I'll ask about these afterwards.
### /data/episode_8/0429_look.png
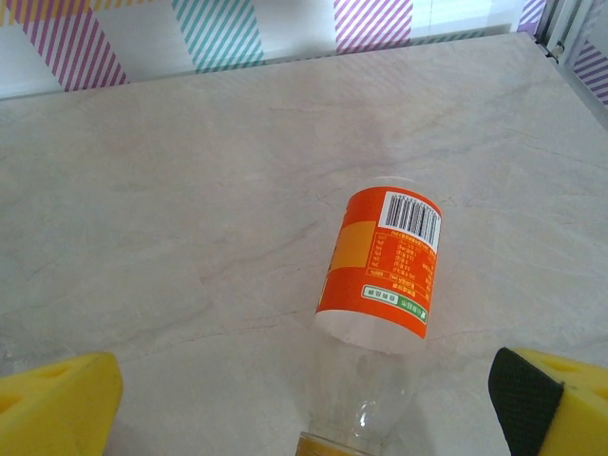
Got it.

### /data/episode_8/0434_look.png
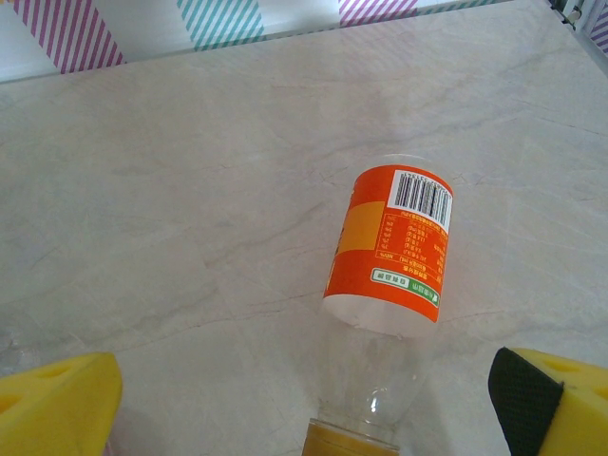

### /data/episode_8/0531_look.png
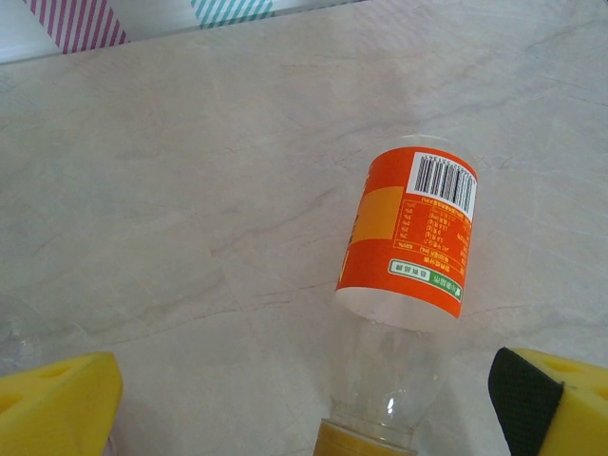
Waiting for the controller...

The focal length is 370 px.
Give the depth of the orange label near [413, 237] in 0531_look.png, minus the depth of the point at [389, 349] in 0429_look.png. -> -0.045 m
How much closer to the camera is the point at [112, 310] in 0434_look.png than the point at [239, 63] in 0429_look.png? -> 0.204 m
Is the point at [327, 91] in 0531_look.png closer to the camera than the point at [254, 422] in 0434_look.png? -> No
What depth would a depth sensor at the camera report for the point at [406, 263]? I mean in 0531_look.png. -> About 0.156 m
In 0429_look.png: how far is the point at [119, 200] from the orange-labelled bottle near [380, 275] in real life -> About 0.251 m
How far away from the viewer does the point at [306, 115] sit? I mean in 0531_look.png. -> About 0.305 m
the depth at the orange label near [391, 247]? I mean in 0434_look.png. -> About 0.176 m
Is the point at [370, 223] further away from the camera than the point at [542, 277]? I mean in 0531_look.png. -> No
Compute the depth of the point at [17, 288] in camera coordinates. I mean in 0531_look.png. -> About 0.261 m
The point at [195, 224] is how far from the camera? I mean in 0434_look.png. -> About 0.282 m
